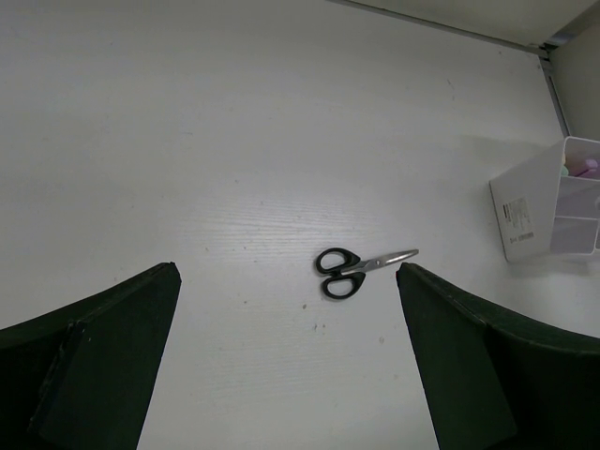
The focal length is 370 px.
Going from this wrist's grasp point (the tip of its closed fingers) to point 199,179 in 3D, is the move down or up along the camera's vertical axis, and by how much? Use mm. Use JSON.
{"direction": "up", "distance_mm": 77}

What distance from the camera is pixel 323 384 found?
41.6 centimetres

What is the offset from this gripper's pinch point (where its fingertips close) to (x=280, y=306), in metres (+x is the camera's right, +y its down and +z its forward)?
(-0.019, 0.071, 0.276)

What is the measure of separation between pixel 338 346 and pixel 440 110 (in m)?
0.425

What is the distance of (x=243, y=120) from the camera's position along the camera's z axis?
0.479 m

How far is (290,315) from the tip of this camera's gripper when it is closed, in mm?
289

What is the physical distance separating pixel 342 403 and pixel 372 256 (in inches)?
7.23

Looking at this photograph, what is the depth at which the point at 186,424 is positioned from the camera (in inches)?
14.15

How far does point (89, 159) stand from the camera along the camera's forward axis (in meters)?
0.401

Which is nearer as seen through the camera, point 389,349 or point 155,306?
point 155,306

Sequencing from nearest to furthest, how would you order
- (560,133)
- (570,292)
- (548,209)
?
(548,209) < (570,292) < (560,133)

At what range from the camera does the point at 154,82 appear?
17.80 inches

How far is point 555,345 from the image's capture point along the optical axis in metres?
0.064

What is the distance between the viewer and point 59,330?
0.080 metres

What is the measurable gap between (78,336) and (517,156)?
72.6 cm

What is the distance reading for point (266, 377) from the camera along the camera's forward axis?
0.397 m

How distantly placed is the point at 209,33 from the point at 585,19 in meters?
0.767

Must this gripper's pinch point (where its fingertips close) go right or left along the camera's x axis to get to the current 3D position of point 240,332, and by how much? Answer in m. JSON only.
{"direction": "left", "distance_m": 0.062}

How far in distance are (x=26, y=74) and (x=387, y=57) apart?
1.654 feet

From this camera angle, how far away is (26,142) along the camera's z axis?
15.11 inches

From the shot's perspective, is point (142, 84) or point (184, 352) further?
point (142, 84)

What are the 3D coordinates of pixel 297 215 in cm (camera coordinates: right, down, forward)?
(-0.6, -1.9, 46.6)

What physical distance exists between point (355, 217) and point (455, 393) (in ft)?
1.320

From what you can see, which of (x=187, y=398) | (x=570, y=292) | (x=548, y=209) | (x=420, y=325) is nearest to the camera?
(x=420, y=325)

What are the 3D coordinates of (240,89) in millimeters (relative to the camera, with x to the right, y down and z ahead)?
(-84, -189, 491)

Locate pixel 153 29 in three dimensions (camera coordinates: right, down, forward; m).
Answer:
(-0.195, -0.262, 0.473)

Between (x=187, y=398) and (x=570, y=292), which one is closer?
(x=187, y=398)
